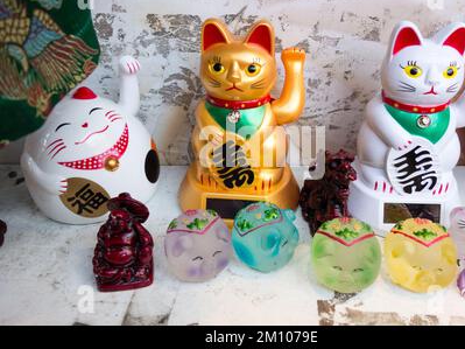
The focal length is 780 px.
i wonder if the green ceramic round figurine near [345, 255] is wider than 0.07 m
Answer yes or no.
No
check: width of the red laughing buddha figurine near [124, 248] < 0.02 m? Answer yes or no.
No
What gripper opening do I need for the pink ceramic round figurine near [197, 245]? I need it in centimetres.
About 3.9 cm
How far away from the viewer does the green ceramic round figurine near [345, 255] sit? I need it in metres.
About 0.445 m
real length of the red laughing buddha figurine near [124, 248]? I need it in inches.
About 2.2 in
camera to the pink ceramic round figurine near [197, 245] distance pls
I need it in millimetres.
About 453 mm
